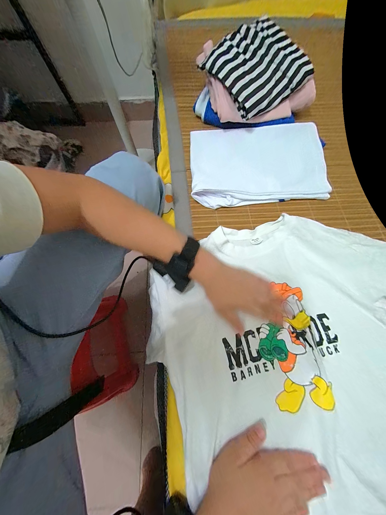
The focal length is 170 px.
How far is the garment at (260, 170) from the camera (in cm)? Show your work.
Edge pixels: (191, 172), (325, 160)
True size ≈ 31.8 cm
Size in pixels = sqrt((325 - 191)^2 + (172 - 160)^2) = 135 px
Depth = focal length * true size / size in pixels = 170 * 31.8 / 135 = 40.0 cm
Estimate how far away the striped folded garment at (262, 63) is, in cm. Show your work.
Edge pixels: (209, 96), (310, 59)
True size ≈ 26.0 cm
Size in pixels = sqrt((310 - 209)^2 + (96 - 59)^2) = 108 px
Depth = focal length * true size / size in pixels = 170 * 26.0 / 108 = 40.9 cm
